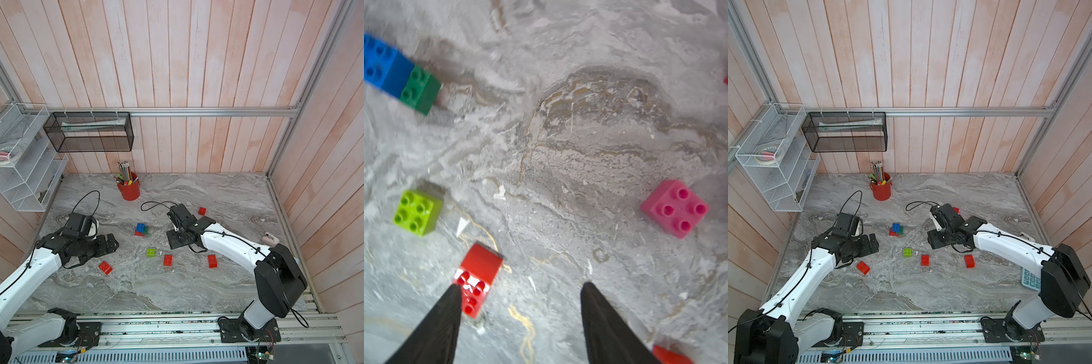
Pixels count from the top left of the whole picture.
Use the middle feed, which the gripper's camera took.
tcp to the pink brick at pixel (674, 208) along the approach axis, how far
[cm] around 7.1 centimetres
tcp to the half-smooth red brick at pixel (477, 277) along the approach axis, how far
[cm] around 5.8 centimetres
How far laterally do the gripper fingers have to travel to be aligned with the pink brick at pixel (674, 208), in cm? right 11.8 centimetres
